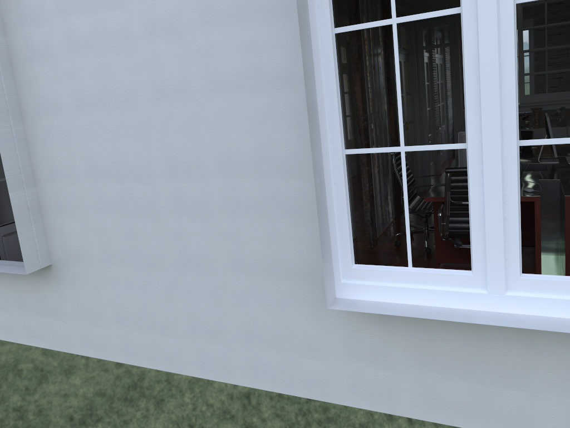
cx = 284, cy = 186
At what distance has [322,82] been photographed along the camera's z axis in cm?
225

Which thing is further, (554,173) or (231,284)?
(554,173)

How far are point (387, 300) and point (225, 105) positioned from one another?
130 cm

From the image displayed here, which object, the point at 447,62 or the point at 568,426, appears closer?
the point at 568,426

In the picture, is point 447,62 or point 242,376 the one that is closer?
point 242,376

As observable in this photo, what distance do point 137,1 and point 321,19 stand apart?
1166 mm

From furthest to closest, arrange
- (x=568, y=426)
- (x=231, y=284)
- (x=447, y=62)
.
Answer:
(x=447, y=62) → (x=231, y=284) → (x=568, y=426)

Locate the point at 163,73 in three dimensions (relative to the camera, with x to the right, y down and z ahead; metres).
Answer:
(-0.69, -0.63, 2.78)

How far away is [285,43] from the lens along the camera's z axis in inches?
95.6

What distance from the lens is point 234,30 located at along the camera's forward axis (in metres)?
2.53

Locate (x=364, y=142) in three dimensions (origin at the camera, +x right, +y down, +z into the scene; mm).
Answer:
(814, -445, 5057)

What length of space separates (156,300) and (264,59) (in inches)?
67.0

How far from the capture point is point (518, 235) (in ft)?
6.67

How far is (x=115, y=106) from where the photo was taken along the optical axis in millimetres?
2986

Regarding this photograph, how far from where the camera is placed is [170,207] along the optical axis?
2.97 meters

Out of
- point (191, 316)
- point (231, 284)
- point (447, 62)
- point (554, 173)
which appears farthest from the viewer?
point (447, 62)

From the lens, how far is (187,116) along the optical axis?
9.09 feet

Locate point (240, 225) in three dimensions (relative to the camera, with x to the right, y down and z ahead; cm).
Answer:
(-25, 22, 277)

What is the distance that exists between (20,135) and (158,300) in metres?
1.48

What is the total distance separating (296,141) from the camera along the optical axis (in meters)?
2.51

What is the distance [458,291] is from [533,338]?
412 mm

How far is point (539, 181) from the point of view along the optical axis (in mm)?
4305

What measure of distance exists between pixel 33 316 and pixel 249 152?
239cm
